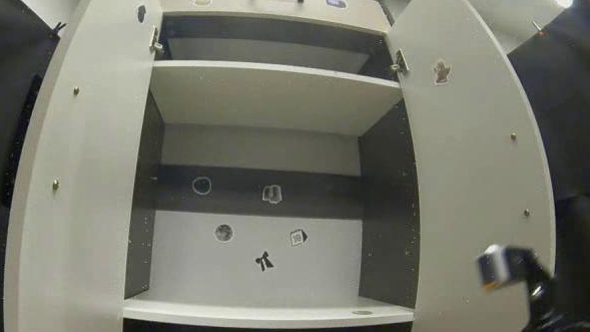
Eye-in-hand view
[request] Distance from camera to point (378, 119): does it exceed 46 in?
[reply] no
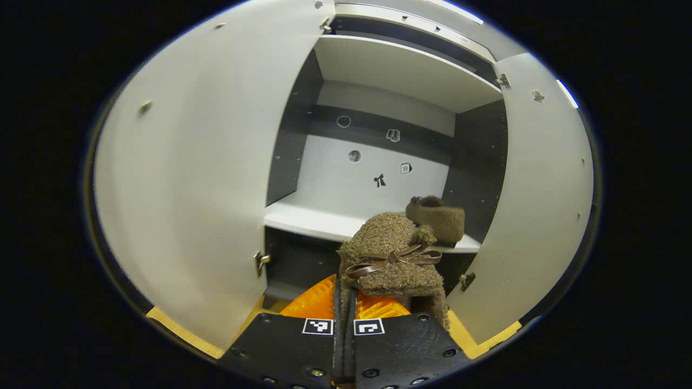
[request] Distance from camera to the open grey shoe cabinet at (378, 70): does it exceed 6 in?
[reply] yes
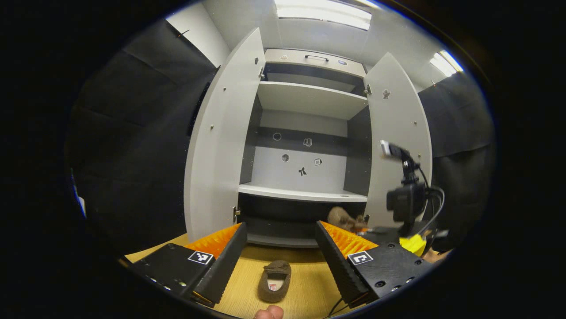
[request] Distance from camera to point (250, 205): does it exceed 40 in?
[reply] no
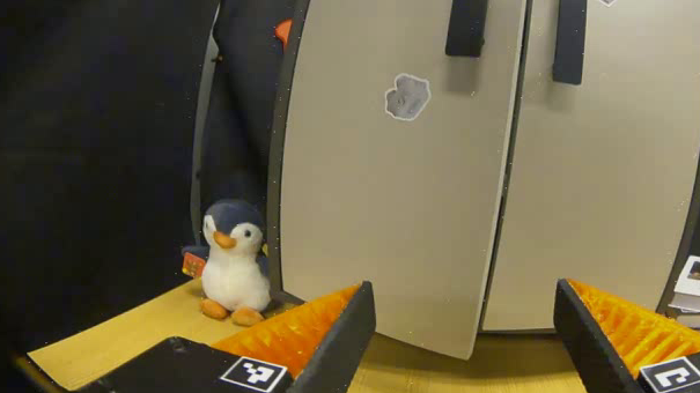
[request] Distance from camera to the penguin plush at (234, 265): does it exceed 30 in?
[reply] no
